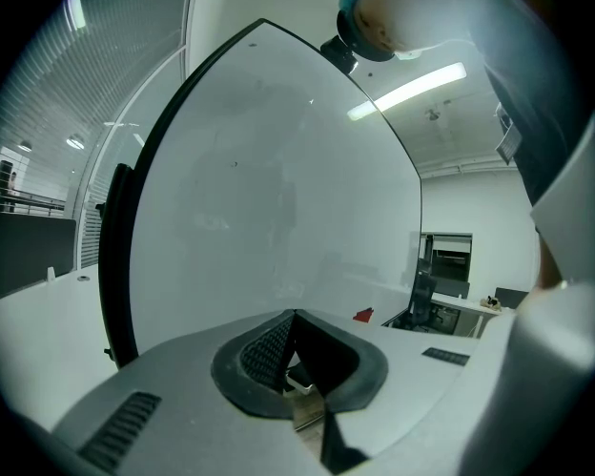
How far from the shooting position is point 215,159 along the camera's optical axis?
0.499 feet

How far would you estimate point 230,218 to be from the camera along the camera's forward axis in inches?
6.57

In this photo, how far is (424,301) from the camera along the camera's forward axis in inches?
52.78

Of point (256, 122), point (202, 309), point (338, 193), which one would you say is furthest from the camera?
point (338, 193)

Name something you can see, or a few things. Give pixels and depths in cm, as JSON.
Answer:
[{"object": "board", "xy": [277, 205], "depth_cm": 20.2}]

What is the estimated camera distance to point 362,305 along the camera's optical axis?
0.338 m

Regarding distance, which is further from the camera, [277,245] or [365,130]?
[365,130]

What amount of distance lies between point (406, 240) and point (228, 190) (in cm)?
65.3

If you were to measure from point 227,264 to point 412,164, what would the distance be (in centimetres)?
95.2

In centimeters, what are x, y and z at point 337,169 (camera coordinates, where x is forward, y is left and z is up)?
(26.8, -8.0, 13.9)

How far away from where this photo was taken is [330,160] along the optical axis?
0.258 meters

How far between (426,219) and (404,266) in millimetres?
2449

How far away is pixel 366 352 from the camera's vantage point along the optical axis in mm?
51

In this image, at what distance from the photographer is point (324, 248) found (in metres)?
0.254

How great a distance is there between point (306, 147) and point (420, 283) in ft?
6.568

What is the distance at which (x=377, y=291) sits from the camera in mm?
380

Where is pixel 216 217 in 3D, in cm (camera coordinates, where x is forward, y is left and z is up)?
(15.8, 9.6, 2.4)

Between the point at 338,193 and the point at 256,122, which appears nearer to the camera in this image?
the point at 256,122
